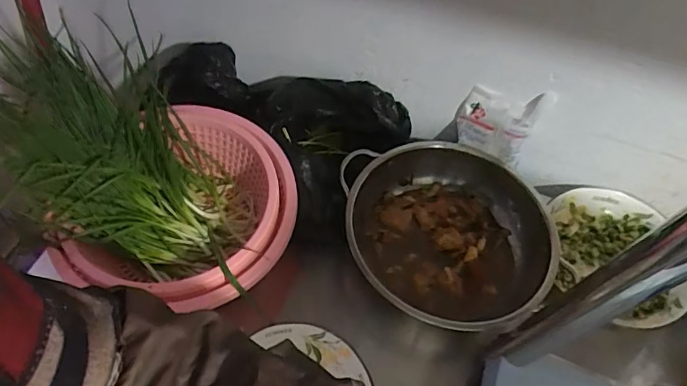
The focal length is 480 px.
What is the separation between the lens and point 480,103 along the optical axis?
0.672m

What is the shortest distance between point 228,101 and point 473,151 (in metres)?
0.368

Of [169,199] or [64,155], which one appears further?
[169,199]

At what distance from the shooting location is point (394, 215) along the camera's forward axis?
2.312 feet

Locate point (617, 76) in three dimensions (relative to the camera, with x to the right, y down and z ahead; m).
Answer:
(0.328, -0.140, 0.607)

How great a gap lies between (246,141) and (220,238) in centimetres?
13.1

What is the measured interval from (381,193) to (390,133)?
0.288ft

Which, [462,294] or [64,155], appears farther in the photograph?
[462,294]

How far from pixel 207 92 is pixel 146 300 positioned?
465mm

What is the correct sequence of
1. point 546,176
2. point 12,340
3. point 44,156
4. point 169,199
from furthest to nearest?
1. point 546,176
2. point 169,199
3. point 44,156
4. point 12,340

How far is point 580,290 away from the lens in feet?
1.338

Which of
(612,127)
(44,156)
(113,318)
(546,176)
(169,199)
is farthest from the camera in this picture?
(546,176)

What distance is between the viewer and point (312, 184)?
62.2cm

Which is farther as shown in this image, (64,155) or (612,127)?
(612,127)

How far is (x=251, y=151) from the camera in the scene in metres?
0.617

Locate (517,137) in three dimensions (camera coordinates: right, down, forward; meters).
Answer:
(0.231, -0.074, 0.661)

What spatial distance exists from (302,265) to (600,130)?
43.2 centimetres

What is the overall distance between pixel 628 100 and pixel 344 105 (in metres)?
0.355

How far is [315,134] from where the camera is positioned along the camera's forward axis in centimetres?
69.8

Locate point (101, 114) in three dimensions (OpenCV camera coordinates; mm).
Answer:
(-305, -99, 585)

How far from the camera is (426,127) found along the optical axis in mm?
760

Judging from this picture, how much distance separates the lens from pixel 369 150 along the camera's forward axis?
68.0 cm

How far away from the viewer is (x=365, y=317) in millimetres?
676
